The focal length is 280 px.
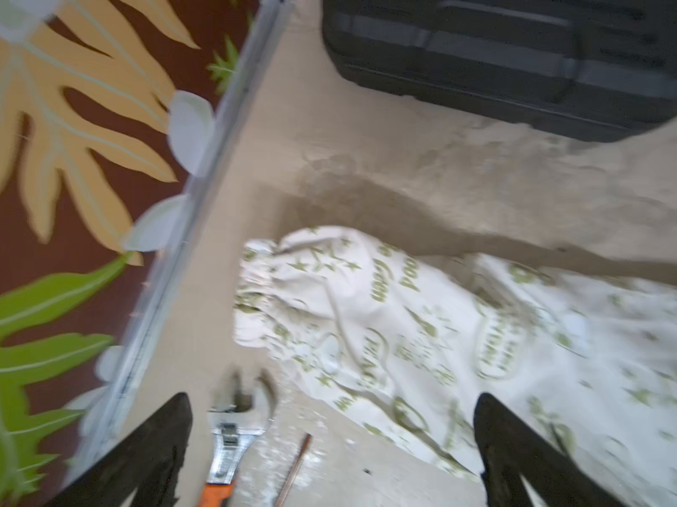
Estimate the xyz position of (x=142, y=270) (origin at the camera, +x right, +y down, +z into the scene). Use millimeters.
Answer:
(-213, 17, 305)

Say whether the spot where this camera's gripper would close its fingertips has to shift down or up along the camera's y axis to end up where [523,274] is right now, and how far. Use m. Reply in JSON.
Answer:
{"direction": "up", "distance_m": 0.036}

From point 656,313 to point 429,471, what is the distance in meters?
0.20

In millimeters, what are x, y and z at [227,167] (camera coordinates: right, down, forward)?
(-106, -77, 268)

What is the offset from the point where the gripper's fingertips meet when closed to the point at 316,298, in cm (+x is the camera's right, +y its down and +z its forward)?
(-1.4, -1.9, 10.6)

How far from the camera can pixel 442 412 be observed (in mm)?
194

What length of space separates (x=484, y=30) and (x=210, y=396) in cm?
32.9

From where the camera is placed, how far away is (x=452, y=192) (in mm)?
235

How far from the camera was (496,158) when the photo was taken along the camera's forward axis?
0.762 feet

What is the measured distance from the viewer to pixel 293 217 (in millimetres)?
254

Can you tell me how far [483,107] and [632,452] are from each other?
0.26 meters

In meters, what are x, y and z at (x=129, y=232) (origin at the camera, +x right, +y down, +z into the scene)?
(-0.203, -0.019, 0.271)

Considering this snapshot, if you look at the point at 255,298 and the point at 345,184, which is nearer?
the point at 255,298

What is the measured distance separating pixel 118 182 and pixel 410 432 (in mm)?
301

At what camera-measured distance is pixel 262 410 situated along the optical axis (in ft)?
0.77

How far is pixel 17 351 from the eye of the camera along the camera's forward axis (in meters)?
0.22

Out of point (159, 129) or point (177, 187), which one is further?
point (177, 187)

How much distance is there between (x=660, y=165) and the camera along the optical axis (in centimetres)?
21.5

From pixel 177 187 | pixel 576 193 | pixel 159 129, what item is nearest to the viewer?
pixel 576 193

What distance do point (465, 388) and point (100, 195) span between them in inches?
12.37

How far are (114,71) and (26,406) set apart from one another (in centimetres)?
27.2

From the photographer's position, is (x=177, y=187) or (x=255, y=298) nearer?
(x=255, y=298)

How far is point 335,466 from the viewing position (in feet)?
0.76

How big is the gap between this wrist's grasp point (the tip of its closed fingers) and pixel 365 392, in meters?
0.12

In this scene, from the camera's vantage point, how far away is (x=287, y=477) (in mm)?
236

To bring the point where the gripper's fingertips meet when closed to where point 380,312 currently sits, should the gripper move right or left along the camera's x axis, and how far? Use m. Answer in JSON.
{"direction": "right", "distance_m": 0.031}

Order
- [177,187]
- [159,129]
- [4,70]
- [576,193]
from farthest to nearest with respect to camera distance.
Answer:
[177,187]
[159,129]
[576,193]
[4,70]
